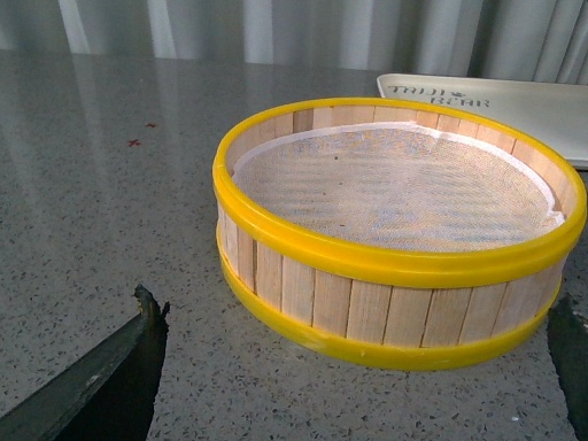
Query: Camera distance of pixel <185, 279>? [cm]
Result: 27.7
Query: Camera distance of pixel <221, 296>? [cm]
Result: 26.5
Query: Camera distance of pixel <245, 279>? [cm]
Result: 24.8
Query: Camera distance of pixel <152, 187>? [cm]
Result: 37.4
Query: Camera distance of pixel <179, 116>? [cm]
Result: 51.9
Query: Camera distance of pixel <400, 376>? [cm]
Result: 21.9
